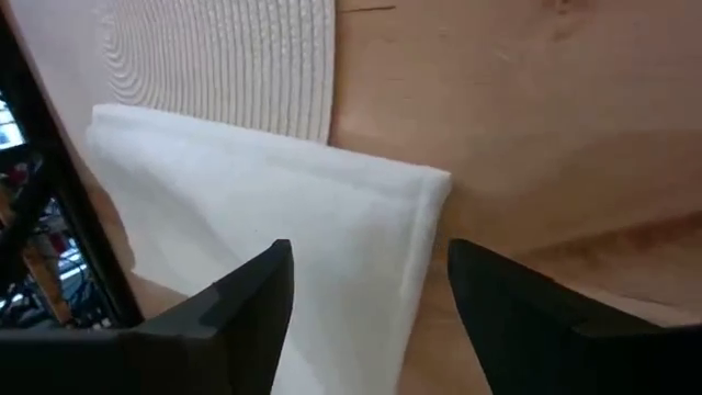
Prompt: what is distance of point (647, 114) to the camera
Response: About 78 millimeters.

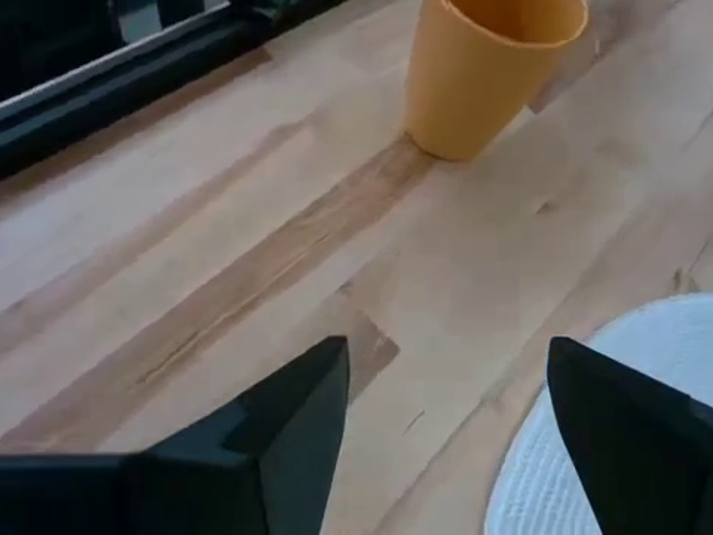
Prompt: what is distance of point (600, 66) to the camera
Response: About 354 millimeters.

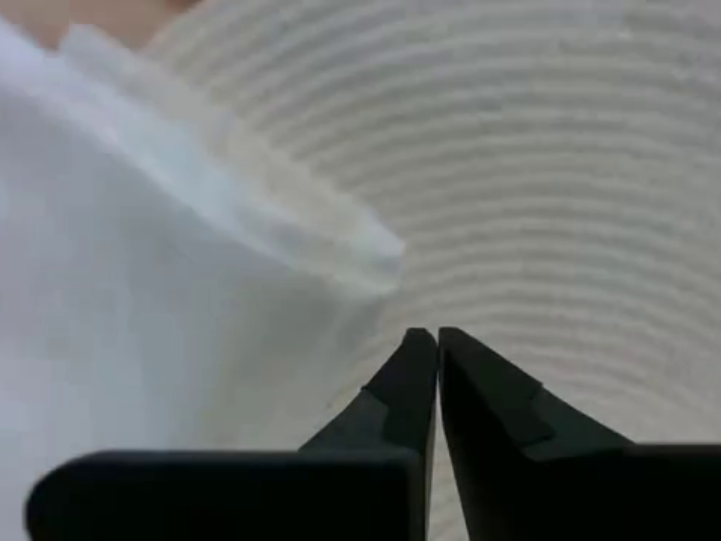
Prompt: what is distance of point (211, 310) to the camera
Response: About 135 millimeters.

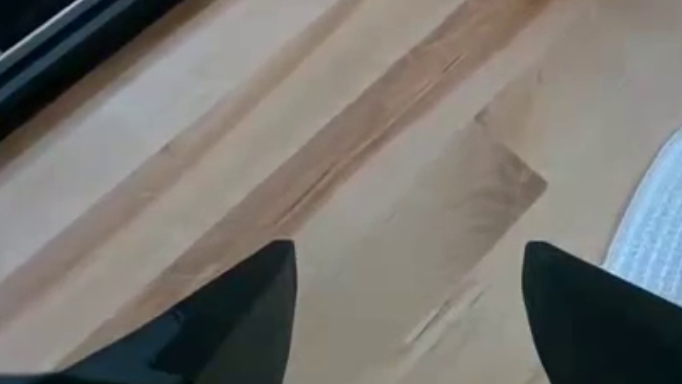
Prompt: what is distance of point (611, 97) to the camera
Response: About 252 millimeters.

